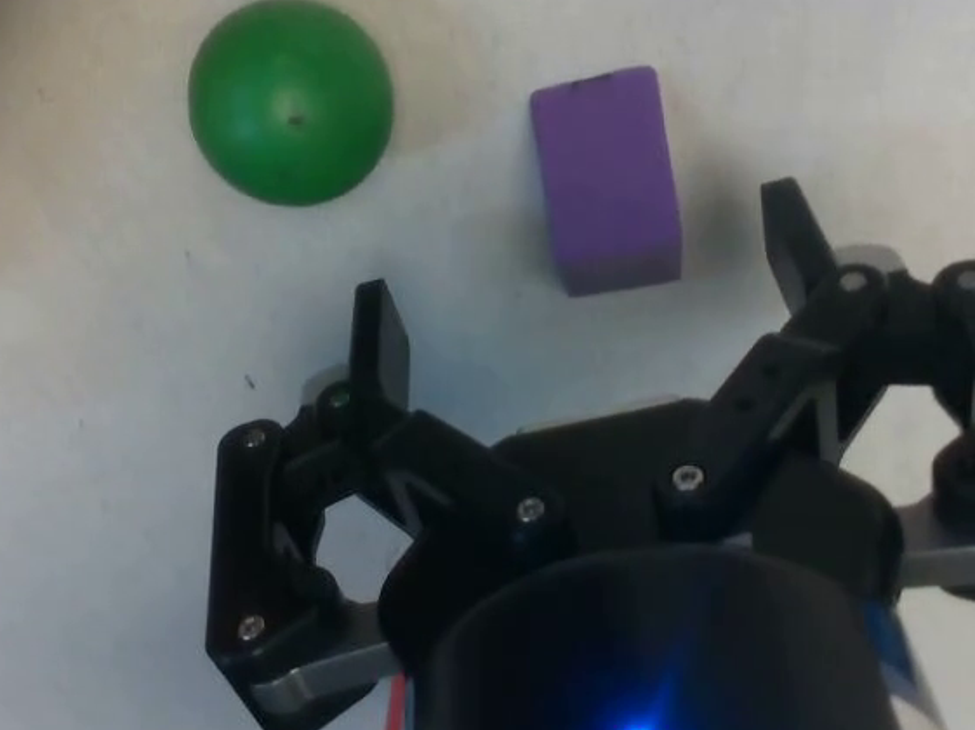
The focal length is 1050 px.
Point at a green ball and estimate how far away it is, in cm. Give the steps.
Position in the image: (292, 101)
Opposite edges: (188, 101), (391, 101)
Size in the image = 391 - 188 = 203 px
True size ≈ 4.3 cm
Distance = focal length × true size / size in the image = 1050 × 4.3 / 203 = 22.2 cm
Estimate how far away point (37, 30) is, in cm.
24.8
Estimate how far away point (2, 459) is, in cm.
34.0
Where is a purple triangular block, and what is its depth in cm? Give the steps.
Position in the image: (609, 181)
Opposite edges: (590, 78), (624, 289)
Size in the image = √((624 - 590)² + (289 - 78)²) = 214 px
True size ≈ 5.2 cm
Distance = focal length × true size / size in the image = 1050 × 5.2 / 214 = 25.5 cm
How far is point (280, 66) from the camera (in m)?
0.213
